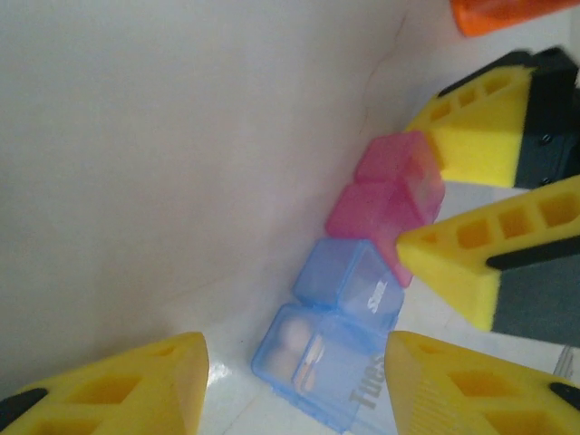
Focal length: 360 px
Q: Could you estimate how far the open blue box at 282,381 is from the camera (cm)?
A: Close to 10.7 centimetres.
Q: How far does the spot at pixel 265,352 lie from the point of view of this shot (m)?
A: That's 0.116 metres.
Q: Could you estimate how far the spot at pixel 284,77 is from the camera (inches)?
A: It's about 4.8 inches away.
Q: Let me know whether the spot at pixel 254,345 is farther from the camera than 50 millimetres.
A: yes
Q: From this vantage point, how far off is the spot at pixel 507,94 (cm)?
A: Approximately 14.1 centimetres.
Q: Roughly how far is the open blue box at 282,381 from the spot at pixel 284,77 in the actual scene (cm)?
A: Around 9.9 centimetres, point to point.
